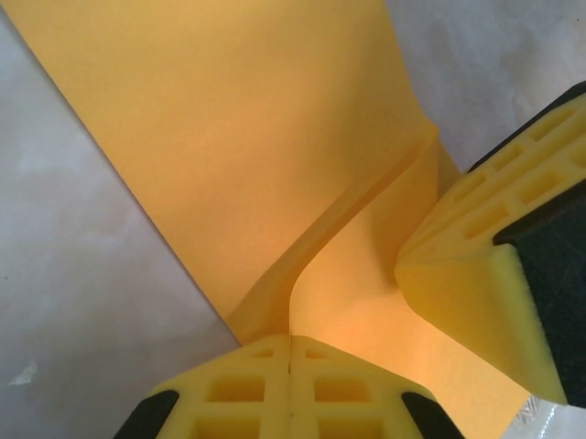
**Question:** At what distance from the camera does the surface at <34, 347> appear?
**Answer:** Somewhere near 2.9 in.

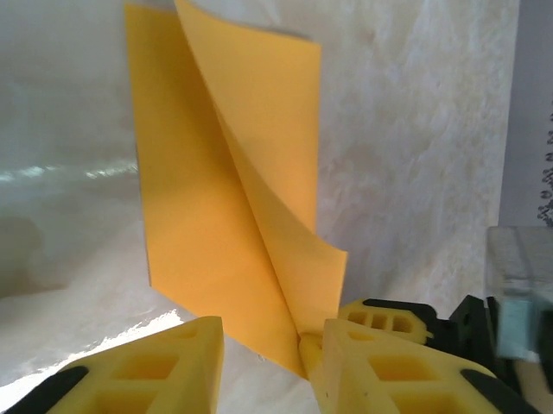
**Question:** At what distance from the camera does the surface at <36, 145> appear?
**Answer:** Somewhere near 3.7 in.

